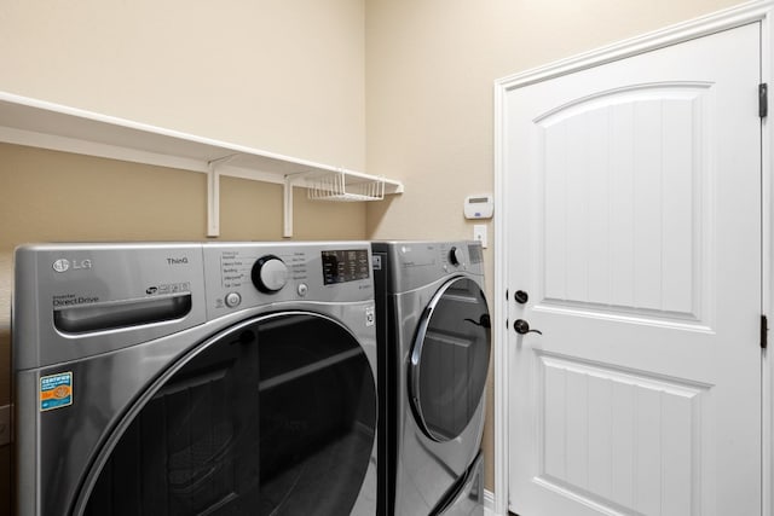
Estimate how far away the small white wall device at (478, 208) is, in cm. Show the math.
Edge pixels: (463, 207), (494, 207)
Real size ≈ 15.0 cm
Size in pixels = 494 − 463 = 31 px
Focal length ≈ 370 px
Distance = focal length × real size ÷ size in pixels = 370 × 15.0 ÷ 31 = 179.0 cm
